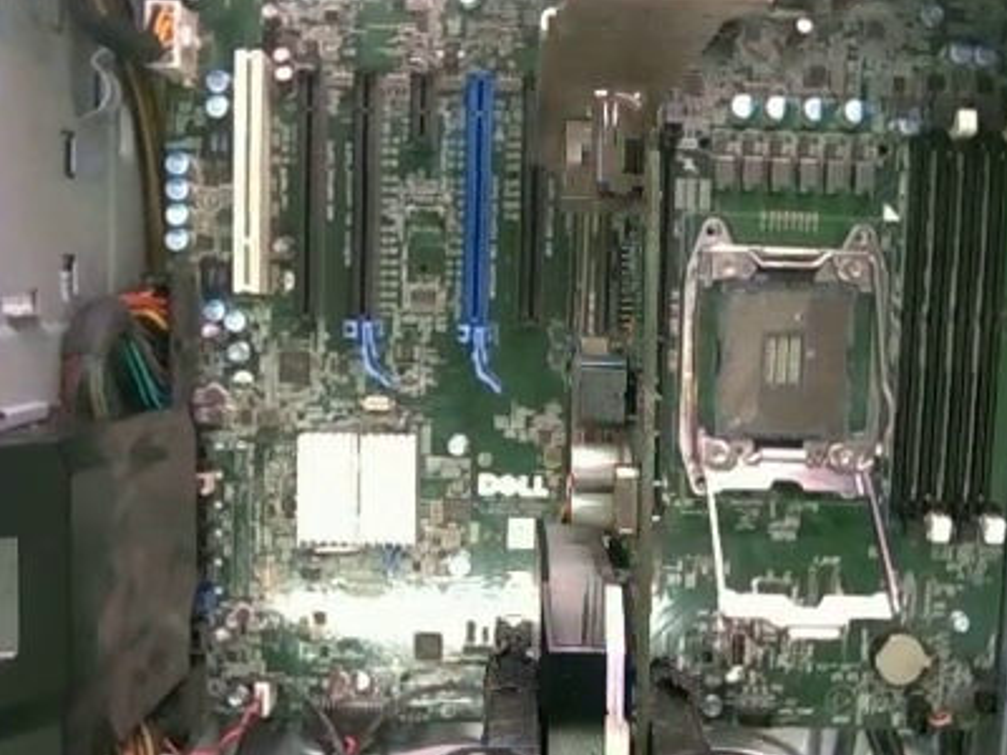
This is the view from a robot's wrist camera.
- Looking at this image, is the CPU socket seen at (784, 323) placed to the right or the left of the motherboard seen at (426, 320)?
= right
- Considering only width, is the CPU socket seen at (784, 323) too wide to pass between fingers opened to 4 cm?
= Yes
